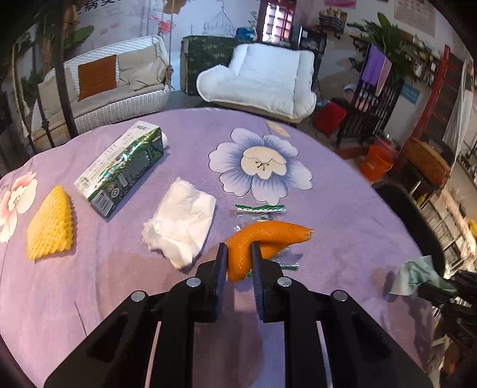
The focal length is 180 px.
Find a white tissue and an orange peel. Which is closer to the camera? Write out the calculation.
White tissue: at (182, 221), depth ≈ 16.7 cm
Orange peel: at (268, 236), depth ≈ 12.6 cm
Comparison: 12.6 < 16.7
Answer: orange peel
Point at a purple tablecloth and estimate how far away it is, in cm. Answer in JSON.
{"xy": [328, 227], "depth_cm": 20.0}
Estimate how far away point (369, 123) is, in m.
1.45
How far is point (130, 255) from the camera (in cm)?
14.9
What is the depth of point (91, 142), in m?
0.23
